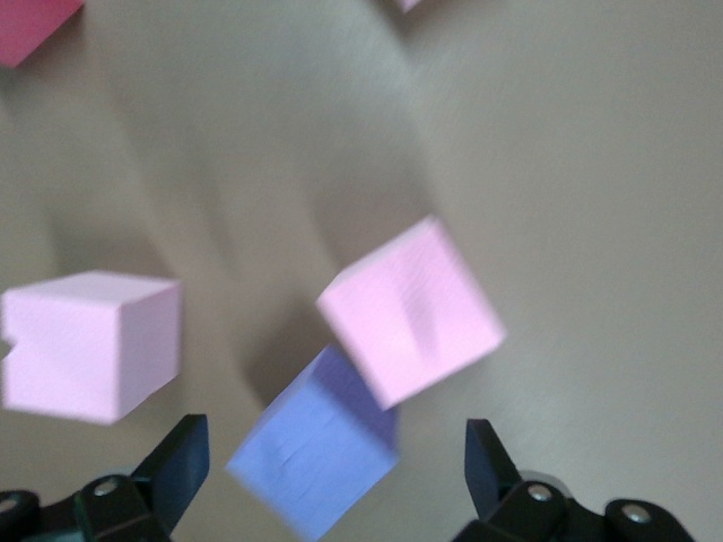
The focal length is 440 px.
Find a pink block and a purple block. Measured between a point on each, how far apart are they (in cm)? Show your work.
Pink block: at (94, 335), depth ≈ 20.8 cm
Purple block: at (320, 446), depth ≈ 20.6 cm
Offset in the image plane ≈ 12.0 cm
Depth offset = 20.8 - 20.6 = 0.2 cm
Total distance = sqrt(offset in the image plane^2 + depth offset^2) = sqrt(12.0^2 + 0.2^2) = 12.0 cm
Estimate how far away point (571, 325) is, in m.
0.248
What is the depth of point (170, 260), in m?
0.265
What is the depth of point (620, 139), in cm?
23.1
